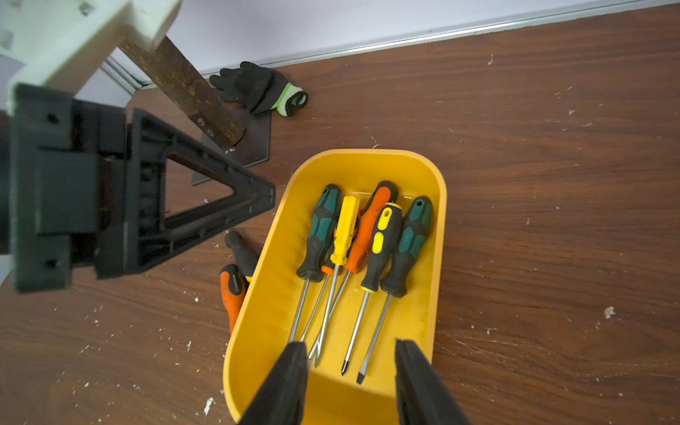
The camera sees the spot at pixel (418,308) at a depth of 0.26 meters.
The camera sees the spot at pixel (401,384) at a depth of 0.07 meters.
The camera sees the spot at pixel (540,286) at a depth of 0.24 meters.
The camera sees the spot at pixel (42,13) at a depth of 0.12 meters.
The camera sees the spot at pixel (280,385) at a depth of 0.08 meters.
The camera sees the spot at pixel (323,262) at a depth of 0.30 meters.
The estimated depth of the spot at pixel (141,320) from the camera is 0.37 meters.
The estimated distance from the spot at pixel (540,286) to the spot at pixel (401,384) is 0.24 meters.
